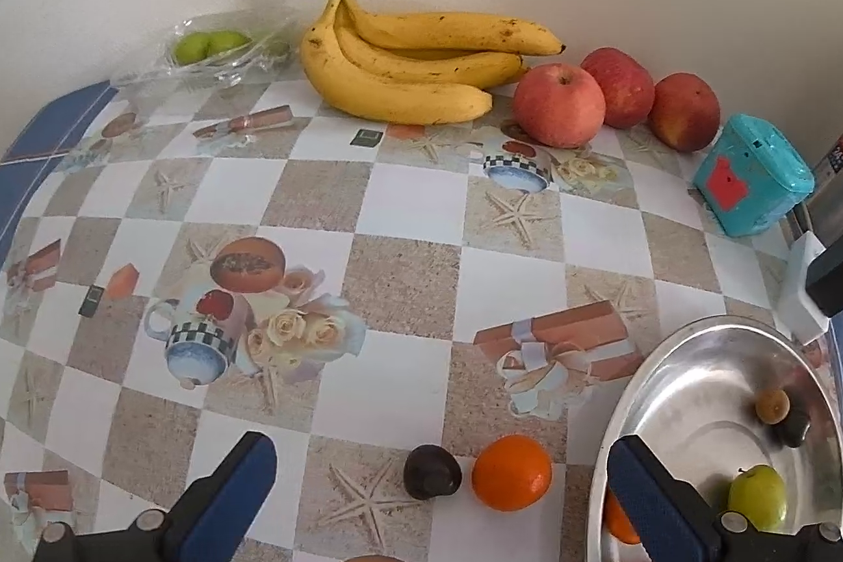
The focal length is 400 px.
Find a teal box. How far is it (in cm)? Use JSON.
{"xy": [751, 175], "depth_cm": 22.5}
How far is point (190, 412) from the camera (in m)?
0.188
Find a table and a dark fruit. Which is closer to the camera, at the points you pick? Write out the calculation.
Table: pixel (406, 223), depth ≈ 24.5 cm
Dark fruit: pixel (430, 472), depth ≈ 17.0 cm
Depths: 17.0 < 24.5
Closer: dark fruit
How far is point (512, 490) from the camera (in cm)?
15.8
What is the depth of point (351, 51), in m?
0.277
